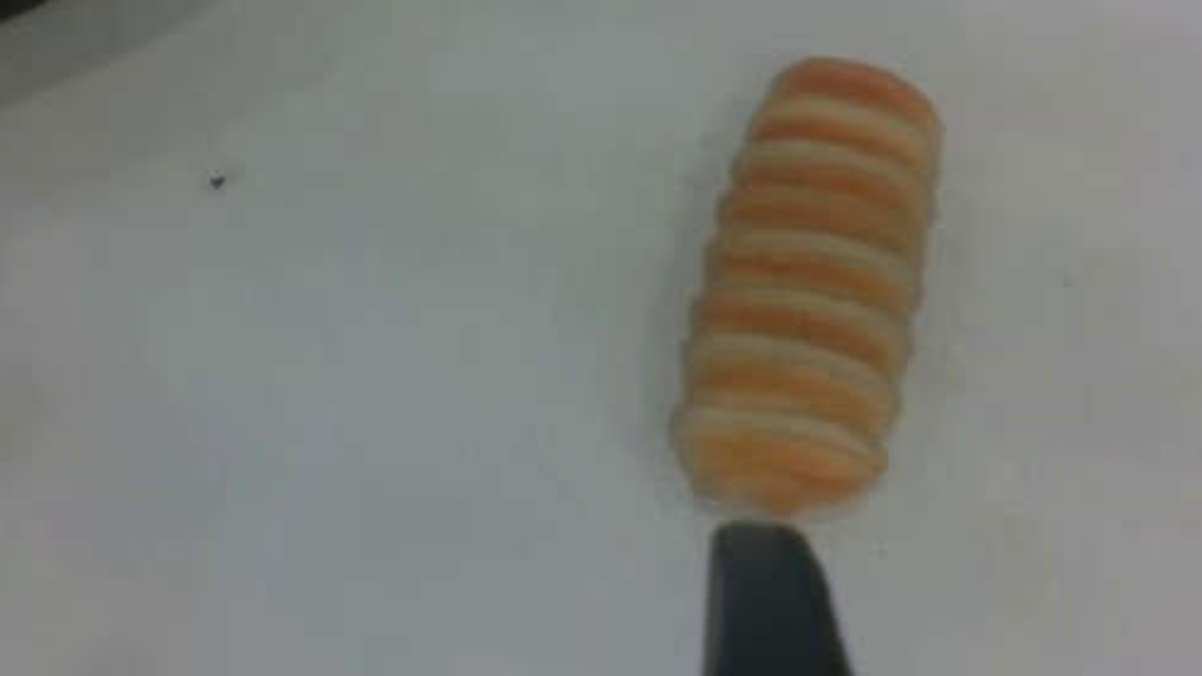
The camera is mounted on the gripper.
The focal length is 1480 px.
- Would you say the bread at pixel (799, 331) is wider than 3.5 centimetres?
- yes
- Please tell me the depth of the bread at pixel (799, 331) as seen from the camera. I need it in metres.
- 0.421 metres
